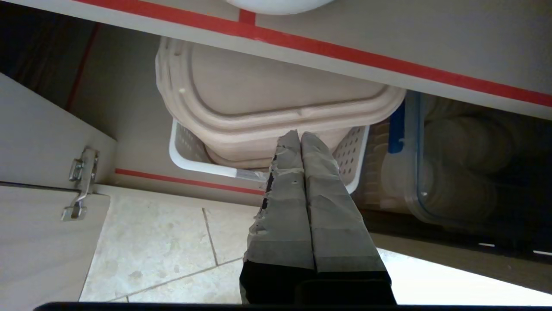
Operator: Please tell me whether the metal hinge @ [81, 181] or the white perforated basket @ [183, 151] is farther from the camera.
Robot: the metal hinge
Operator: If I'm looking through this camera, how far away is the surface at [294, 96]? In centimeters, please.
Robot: 26.0 centimeters
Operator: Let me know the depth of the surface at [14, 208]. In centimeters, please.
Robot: 30.2 centimeters
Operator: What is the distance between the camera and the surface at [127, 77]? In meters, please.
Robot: 0.564 meters
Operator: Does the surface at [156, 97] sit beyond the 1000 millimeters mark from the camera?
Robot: no
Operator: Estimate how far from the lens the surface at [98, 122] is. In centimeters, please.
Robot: 53.8 centimeters
